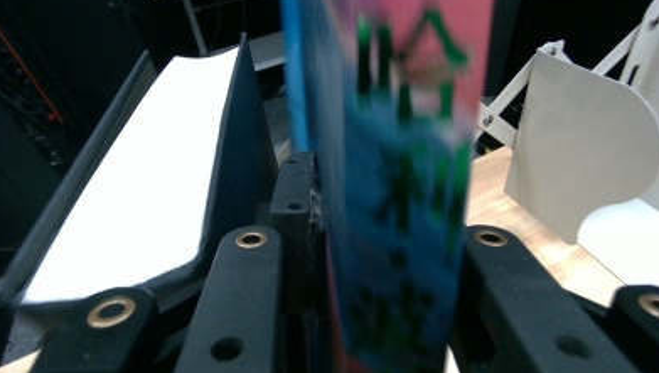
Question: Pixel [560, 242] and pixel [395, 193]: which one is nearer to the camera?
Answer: Pixel [395, 193].

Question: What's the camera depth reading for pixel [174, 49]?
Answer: 155 cm.

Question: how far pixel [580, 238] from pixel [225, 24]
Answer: 182 cm.

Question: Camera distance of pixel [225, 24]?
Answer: 177 cm.

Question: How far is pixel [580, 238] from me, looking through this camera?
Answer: 31 cm.

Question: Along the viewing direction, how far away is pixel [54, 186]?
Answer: 121 cm.

